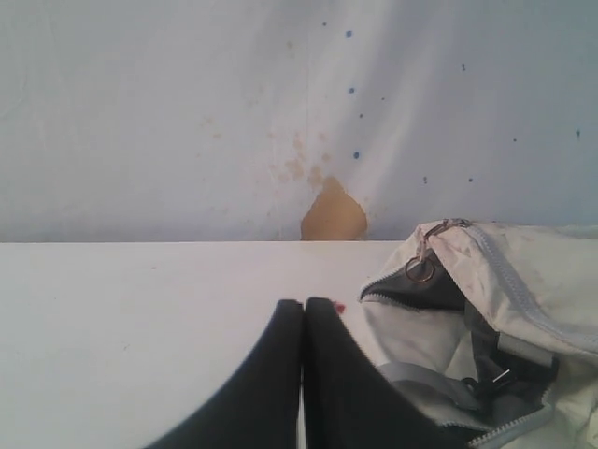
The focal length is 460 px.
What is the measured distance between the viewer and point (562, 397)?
0.358m

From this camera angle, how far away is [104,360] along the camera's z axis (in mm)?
490

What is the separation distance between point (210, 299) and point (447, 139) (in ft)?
1.469

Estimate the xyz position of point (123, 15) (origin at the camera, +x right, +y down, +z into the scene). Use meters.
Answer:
(-0.265, -0.287, 0.708)

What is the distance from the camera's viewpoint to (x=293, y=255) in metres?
0.731

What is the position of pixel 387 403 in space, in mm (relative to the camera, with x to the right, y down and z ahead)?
(14, 31, 72)

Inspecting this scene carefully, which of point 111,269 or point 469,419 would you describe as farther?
point 111,269

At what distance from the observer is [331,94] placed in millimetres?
734

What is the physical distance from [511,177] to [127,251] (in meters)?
0.647

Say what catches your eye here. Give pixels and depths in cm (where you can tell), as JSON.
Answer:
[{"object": "white backdrop", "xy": [140, 112], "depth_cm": 76.0}, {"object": "metal pull ring", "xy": [420, 271]}, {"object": "white desk", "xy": [140, 309], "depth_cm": 58.8}, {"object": "cream duffel bag", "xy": [551, 271], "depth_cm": 39.1}]

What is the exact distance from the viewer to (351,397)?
74mm

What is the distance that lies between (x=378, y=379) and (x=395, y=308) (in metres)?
0.459

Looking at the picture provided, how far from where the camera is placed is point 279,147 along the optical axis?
767 millimetres

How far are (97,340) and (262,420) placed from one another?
0.527 m

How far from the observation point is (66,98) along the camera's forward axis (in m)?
0.758

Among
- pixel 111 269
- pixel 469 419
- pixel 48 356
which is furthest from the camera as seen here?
pixel 111 269

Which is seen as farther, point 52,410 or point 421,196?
point 421,196

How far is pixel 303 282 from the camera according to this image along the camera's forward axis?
643 mm
